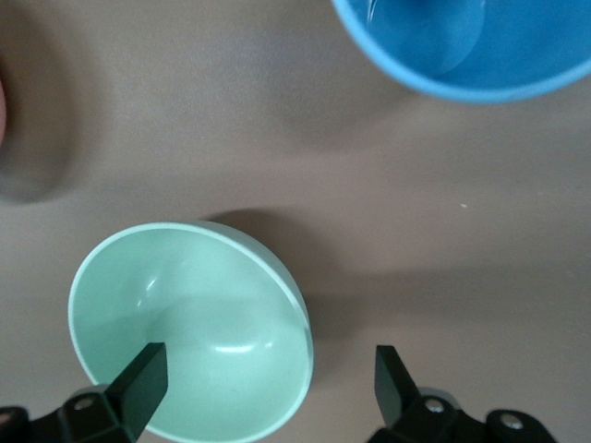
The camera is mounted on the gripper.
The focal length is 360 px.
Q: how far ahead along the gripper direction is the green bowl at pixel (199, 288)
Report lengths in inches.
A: about 2.6 in
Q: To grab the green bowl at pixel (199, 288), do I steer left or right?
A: left
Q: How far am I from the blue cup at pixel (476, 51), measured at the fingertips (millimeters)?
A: about 163 mm
